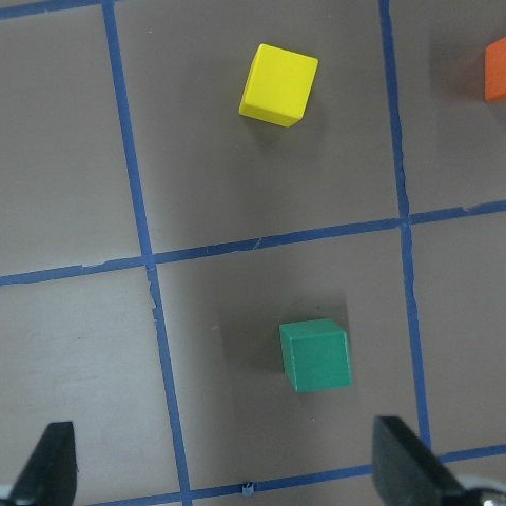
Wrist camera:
how much the gripper must go left-right, up-down and front-back for touching the yellow block seen at (280, 76)?
a: 0.065 metres to the right / 0.173 metres up / 0.252 metres forward
b: 0.065 metres to the left / 0.173 metres up / 0.252 metres forward
c: 0.065 metres to the left / 0.173 metres down / 0.252 metres forward
d: 0.065 metres to the right / 0.173 metres down / 0.252 metres forward
Answer:
a
What forward distance along the gripper's pointing direction separates the fingertips from the green block seen at (316, 357)?
a: 0.248 metres
b: 0.349 metres
Answer:
a
Exercise: find the lateral displacement from the fingertips to the green block seen at (316, 357).
a: 0.099 metres to the left
b: 0.099 metres to the right
Answer:
b
